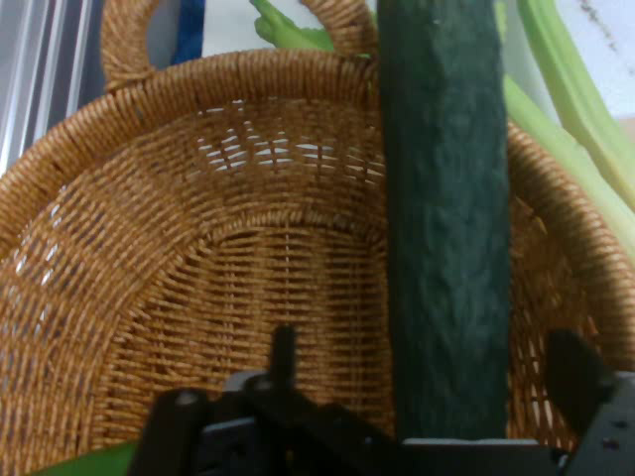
Prompt: Guess how far the dark green cucumber at pixel (x=446, y=248) is from the lens.
Response: approximately 17.5 cm

Prompt: How long would a straight line from the dark green cucumber at pixel (x=446, y=248) to point (x=131, y=317) be?
Response: approximately 17.0 cm

Prompt: Give me the range from the camera to point (x=578, y=139).
Response: approximately 25.9 cm

Prompt: What depth would a depth sensor at the camera report for point (x=27, y=415)?
Response: approximately 26.1 cm

Prompt: How far away from the viewer does point (x=176, y=287) sit?
Response: approximately 28.5 cm

